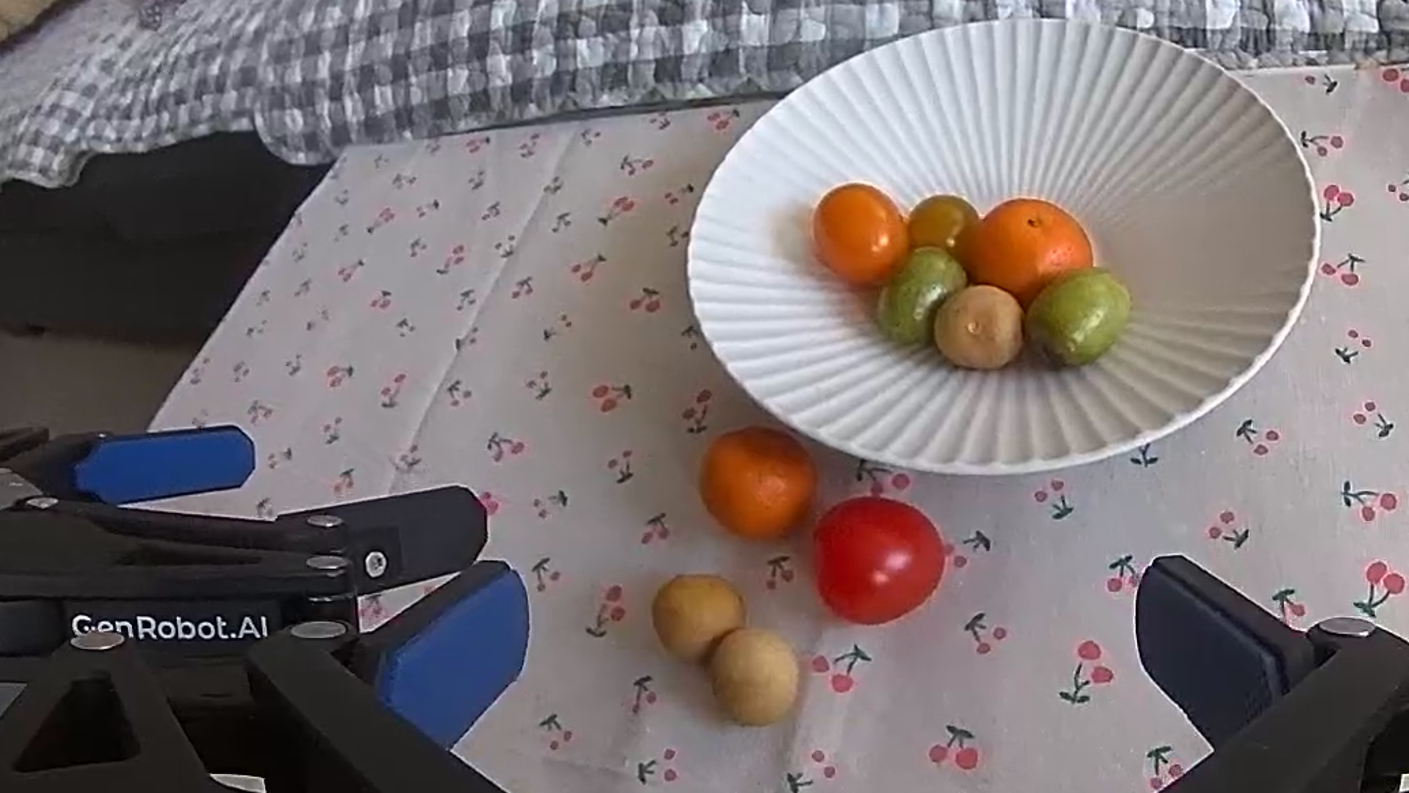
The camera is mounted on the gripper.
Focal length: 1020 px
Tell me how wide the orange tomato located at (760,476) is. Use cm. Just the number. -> 3.6
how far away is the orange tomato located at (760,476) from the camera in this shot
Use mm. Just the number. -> 308
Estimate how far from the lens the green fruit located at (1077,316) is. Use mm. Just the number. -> 304
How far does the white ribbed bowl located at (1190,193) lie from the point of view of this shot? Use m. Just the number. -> 0.345
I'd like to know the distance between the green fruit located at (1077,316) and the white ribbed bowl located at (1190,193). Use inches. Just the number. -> 3.2
